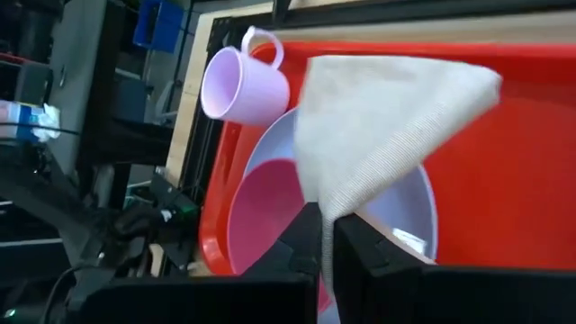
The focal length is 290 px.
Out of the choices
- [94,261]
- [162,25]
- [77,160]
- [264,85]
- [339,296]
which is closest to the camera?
[339,296]

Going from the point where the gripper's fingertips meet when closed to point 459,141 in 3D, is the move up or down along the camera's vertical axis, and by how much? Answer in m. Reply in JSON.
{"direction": "up", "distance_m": 0.037}

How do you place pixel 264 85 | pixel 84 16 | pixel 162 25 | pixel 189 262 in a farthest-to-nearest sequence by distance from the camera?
pixel 162 25 → pixel 84 16 → pixel 189 262 → pixel 264 85

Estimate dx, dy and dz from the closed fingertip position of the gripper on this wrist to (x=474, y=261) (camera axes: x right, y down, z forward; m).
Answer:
(0.137, 0.061, 0.126)

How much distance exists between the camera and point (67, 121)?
81.6cm

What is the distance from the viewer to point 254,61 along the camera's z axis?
14.05 inches

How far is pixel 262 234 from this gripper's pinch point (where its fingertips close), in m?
0.236

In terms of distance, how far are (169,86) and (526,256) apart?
313.0 cm

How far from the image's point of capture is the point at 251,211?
12.87 inches

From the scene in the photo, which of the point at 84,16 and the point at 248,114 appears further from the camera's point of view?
the point at 84,16

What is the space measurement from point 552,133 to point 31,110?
125.0cm

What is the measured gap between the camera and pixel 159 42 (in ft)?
9.480

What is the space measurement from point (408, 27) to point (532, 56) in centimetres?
11.9

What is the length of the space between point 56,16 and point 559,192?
151.3cm

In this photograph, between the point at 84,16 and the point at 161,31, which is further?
the point at 161,31

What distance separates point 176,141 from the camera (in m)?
0.632

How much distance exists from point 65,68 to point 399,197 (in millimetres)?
1104

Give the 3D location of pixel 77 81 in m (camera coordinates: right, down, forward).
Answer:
(-0.593, -0.224, 0.793)

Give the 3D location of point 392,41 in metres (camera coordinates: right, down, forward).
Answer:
(0.104, -0.127, 0.304)

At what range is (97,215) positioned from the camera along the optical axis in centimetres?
44.4

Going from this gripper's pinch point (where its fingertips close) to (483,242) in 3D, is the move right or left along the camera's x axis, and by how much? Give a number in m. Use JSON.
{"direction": "right", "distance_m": 0.142}

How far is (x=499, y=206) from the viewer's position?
227mm

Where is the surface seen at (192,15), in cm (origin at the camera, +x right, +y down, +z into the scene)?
(-100.1, -145.2, 285.7)

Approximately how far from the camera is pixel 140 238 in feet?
1.470

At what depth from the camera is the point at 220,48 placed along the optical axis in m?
0.522

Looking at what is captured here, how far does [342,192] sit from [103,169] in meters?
0.867

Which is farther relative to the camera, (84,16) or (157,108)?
(157,108)
